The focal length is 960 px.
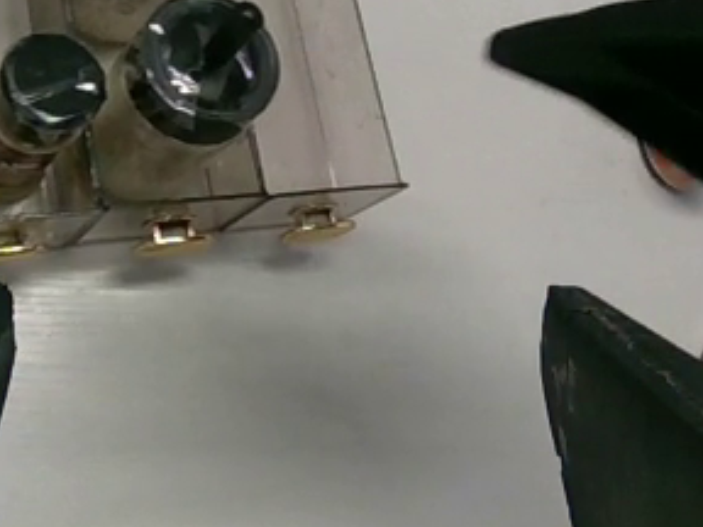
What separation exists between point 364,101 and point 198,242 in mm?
125

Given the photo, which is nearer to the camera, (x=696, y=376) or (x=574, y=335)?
(x=696, y=376)

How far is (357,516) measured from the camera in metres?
0.50

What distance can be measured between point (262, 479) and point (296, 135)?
18.9cm

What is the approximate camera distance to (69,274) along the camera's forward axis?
457 mm

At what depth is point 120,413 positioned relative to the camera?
45.5 cm

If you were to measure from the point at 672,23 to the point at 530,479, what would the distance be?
0.37m

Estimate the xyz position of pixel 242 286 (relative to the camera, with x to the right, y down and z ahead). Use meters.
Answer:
(-0.057, 0.012, 0.501)

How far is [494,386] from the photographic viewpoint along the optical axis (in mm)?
566

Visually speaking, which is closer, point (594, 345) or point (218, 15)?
point (594, 345)

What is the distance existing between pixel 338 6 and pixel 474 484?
0.28m

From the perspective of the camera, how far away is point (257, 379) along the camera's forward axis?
0.49 m

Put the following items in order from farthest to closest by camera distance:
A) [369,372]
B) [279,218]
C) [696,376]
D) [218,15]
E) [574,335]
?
[369,372] > [279,218] > [218,15] > [574,335] > [696,376]

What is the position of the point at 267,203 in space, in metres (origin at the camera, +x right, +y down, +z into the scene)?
(-0.041, -0.029, 0.458)

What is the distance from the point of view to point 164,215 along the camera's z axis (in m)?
0.44

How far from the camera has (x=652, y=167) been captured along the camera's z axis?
673 mm

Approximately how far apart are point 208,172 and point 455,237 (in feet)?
0.52

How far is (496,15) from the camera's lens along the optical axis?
0.64 m

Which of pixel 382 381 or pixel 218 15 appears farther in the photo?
pixel 382 381

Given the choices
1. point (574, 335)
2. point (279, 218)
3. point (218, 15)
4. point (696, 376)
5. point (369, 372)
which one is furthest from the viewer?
point (369, 372)

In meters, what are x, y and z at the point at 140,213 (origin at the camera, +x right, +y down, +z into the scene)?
(-0.095, -0.023, 0.424)

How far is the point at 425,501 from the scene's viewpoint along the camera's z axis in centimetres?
52.6

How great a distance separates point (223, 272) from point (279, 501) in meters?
0.12
